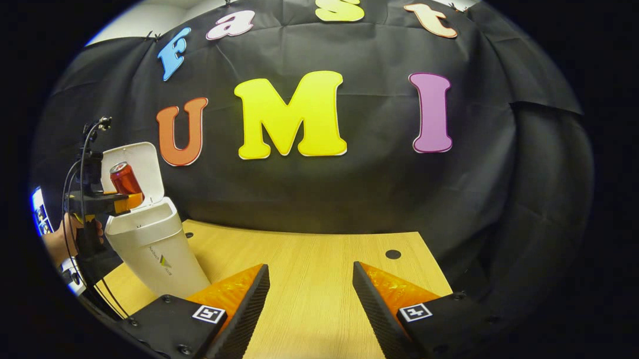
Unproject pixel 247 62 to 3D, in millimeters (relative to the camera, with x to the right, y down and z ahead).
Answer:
(-243, -464, 500)

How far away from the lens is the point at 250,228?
0.72 metres

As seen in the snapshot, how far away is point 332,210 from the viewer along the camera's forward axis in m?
0.64

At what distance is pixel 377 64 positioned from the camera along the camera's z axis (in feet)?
1.53

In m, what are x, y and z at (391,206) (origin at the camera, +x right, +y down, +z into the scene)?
(0.247, 0.103, 0.613)

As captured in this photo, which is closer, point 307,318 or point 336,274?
point 307,318

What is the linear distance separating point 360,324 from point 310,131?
59.5 centimetres

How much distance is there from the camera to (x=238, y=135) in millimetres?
570

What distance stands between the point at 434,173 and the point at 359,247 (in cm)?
38.8

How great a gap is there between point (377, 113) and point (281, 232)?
59.8 centimetres

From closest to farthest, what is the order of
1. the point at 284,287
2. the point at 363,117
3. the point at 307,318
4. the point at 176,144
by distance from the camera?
the point at 307,318 → the point at 284,287 → the point at 363,117 → the point at 176,144

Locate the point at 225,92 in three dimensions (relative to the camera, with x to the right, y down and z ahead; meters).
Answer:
(-0.319, -0.346, 0.533)

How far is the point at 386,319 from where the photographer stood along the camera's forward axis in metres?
0.06

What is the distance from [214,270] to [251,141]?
49.3 cm

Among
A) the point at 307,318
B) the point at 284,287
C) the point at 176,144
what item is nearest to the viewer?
the point at 307,318

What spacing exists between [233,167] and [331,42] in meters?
0.59

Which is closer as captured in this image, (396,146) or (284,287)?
(284,287)

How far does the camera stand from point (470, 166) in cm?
51.1

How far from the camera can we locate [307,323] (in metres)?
0.31

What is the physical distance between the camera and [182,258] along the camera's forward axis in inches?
12.16

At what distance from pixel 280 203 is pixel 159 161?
597 mm

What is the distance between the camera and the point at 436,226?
0.61m

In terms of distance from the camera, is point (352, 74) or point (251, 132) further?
point (251, 132)
